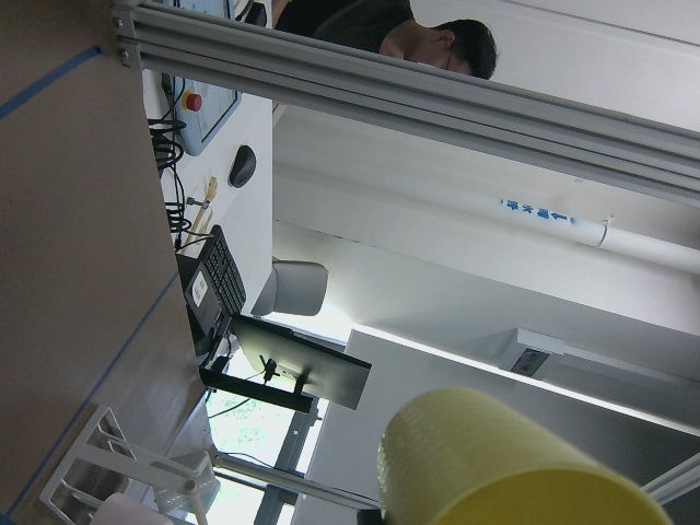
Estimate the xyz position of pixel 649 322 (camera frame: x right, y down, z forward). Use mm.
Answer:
(1384, 263, 2352)

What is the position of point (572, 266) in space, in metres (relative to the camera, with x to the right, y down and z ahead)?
(1.089, 0.004, 2.495)

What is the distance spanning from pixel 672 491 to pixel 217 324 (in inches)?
41.35

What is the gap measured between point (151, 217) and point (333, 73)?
0.350 metres

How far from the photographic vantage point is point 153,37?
50.3cm

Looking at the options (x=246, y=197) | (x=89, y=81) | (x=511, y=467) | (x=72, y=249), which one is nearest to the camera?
(x=511, y=467)

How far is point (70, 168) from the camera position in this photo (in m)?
0.506

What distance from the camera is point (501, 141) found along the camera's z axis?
1.602ft

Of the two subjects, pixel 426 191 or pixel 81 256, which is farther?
pixel 426 191

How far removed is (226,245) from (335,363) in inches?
17.16

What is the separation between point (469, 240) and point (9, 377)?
225.0 cm

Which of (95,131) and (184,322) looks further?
(184,322)

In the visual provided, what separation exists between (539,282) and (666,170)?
2053mm

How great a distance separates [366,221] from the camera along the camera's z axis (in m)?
2.548

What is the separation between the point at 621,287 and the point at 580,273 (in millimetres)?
202

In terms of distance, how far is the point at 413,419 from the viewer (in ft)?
0.685

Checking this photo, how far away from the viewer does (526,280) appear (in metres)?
2.419

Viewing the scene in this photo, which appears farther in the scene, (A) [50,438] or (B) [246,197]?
(B) [246,197]

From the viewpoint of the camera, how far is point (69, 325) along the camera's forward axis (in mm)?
577

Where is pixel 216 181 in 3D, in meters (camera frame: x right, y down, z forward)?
(-0.288, -0.181, 1.091)

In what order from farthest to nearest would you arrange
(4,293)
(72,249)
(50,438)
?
(50,438) > (72,249) > (4,293)

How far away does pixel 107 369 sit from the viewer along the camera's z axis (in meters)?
0.691

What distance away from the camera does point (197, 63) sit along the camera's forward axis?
20.11 inches
